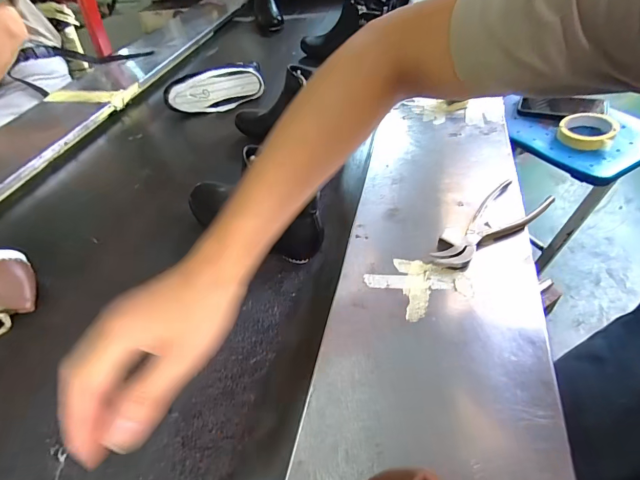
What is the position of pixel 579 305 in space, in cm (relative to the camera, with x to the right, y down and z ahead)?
(82.4, 20.9, 113.5)

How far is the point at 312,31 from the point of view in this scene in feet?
4.514

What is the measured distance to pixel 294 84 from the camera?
2.132ft

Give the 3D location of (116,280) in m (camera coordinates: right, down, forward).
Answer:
(-0.297, 0.059, 0.521)

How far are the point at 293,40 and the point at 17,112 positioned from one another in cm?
89.0

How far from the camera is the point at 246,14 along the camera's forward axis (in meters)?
1.390

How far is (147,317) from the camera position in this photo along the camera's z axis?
26.5cm

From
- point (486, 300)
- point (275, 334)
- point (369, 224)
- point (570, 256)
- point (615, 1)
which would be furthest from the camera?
point (570, 256)

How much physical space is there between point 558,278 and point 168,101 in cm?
131.0

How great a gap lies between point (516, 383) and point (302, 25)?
140.3cm

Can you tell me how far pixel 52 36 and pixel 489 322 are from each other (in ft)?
4.251

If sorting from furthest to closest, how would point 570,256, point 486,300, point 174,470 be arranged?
1. point 570,256
2. point 486,300
3. point 174,470

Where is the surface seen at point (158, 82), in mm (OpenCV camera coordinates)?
(-448, -439, 992)

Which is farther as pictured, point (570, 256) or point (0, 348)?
point (570, 256)

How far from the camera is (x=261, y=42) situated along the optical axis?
1246 millimetres

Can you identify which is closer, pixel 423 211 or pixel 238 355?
pixel 238 355

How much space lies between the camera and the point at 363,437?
31.8 cm

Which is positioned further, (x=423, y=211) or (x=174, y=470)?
(x=423, y=211)

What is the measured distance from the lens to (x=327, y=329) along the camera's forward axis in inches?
15.64

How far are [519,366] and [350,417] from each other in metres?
0.169

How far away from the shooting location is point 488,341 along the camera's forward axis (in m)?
0.364

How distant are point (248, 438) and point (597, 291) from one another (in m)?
1.264

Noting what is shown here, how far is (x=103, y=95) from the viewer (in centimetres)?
91.9
